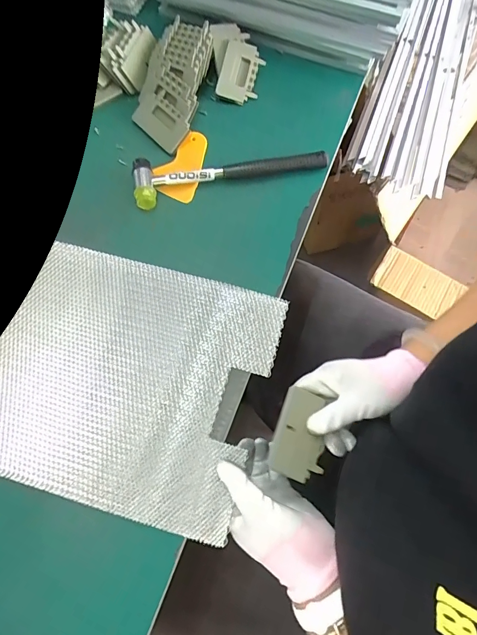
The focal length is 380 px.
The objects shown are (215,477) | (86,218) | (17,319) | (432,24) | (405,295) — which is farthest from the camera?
(432,24)

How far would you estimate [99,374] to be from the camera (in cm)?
40.1

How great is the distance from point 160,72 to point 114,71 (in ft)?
0.204

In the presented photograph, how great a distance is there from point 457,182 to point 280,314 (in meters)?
1.006

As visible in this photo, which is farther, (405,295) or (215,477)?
(405,295)

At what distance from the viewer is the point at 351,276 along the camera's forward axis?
4.285 feet

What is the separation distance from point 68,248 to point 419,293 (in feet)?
2.269

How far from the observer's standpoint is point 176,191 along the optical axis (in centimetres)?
47.7

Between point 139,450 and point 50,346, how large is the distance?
0.147 m

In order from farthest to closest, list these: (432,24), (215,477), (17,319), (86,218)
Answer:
(432,24) → (86,218) → (17,319) → (215,477)

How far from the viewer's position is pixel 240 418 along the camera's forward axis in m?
1.023

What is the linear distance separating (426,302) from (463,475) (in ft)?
2.145

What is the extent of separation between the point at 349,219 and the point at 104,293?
915mm

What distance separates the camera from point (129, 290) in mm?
432

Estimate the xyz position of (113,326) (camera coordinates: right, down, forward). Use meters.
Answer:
(-0.136, 0.010, 0.418)

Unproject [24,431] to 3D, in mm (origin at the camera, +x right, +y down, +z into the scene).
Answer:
(-212, 114, 381)

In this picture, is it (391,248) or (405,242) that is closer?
(391,248)

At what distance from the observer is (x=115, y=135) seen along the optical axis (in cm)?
51.3

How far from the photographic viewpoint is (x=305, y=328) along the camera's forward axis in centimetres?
60.6

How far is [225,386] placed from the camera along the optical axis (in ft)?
1.301

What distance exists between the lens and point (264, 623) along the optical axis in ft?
1.421

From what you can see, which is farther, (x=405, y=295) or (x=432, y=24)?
(x=432, y=24)

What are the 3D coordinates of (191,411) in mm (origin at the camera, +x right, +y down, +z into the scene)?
(-48, 95, 391)
